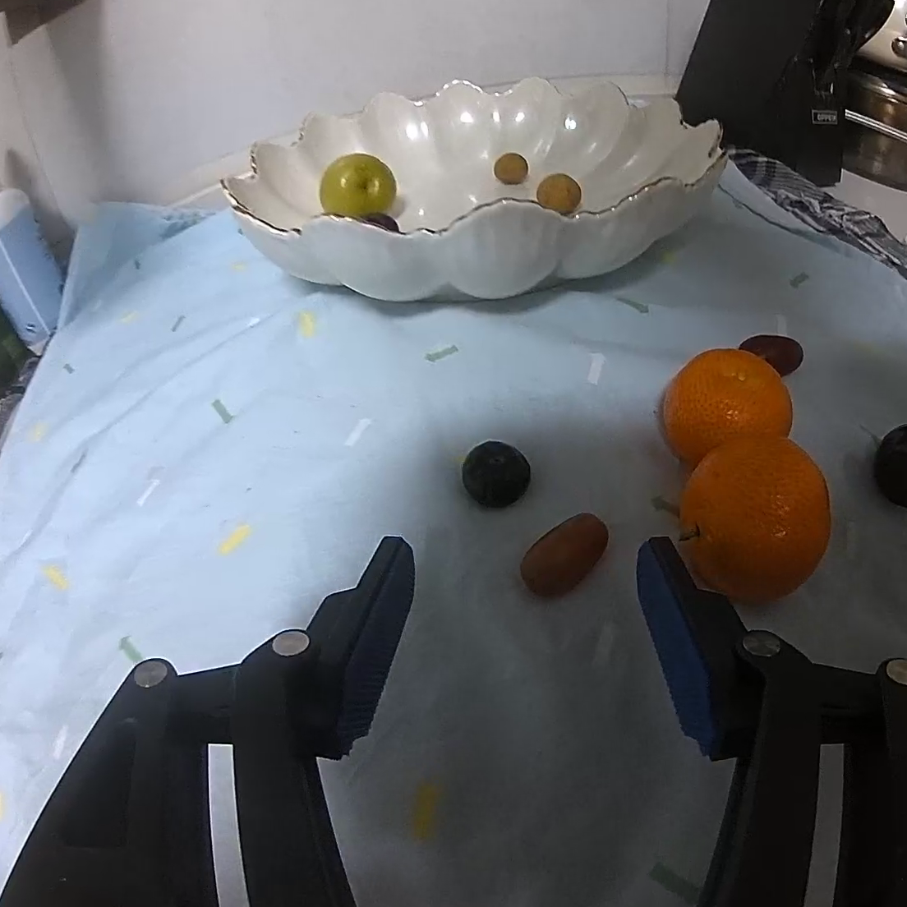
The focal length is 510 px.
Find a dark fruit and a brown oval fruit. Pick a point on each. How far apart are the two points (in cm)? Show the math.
Dark fruit: at (496, 473), depth ~ 15.8 cm
Brown oval fruit: at (564, 554), depth ~ 13.7 cm
Difference across the image ~ 2.9 cm
Depth difference = 15.8 - 13.7 = 2.1 cm
Total distance = sqrt(difference across the image**2 + depth difference**2) = sqrt(2.9**2 + 2.1**2) = 3.6 cm
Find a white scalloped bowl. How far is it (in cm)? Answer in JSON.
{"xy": [478, 236], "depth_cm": 16.6}
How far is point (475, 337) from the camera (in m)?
0.217
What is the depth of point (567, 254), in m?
0.191
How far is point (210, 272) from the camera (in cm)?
28.3
